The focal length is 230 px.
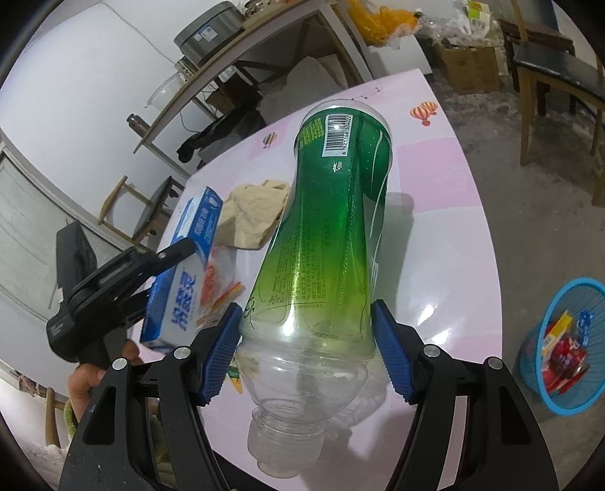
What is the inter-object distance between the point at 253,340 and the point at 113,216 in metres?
1.75

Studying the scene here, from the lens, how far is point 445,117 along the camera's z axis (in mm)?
211

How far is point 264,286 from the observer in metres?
0.11

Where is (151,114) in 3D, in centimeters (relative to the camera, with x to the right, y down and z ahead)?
(-133.4, -112.5, 137.0)

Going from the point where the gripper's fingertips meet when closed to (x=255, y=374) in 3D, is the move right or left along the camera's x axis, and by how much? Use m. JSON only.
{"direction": "left", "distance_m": 0.025}

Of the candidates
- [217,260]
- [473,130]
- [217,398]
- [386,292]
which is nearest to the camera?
[386,292]

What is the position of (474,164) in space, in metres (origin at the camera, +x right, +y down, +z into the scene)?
(0.612, -0.310, 0.663)

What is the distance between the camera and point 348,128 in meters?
0.13

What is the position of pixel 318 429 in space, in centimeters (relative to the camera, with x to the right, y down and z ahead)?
(0.4, 8.9, 8.9)

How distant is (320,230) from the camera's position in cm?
11.1

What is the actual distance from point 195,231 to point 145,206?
1.61 metres

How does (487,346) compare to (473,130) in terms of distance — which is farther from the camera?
(473,130)

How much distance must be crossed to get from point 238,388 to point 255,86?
2.13 metres

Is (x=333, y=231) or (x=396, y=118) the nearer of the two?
(x=333, y=231)

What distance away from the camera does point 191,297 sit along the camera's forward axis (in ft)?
0.65

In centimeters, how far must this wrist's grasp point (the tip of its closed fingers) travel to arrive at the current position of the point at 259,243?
15.4

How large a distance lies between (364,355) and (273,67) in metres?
1.88

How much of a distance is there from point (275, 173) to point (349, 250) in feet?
0.88

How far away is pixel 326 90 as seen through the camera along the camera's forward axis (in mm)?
1072

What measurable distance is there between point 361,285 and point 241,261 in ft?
0.66

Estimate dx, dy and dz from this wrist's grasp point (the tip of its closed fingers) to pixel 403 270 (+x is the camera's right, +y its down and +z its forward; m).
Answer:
(0.069, -0.020, 0.033)

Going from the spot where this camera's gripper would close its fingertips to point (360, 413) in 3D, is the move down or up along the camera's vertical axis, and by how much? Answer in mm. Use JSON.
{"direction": "down", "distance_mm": 73}

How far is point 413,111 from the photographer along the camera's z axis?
0.24m

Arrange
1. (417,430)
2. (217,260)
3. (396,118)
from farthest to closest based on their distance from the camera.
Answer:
1. (217,260)
2. (396,118)
3. (417,430)

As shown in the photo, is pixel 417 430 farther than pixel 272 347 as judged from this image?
No

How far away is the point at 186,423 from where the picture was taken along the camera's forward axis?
0.04 meters

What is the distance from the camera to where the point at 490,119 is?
27.05 inches
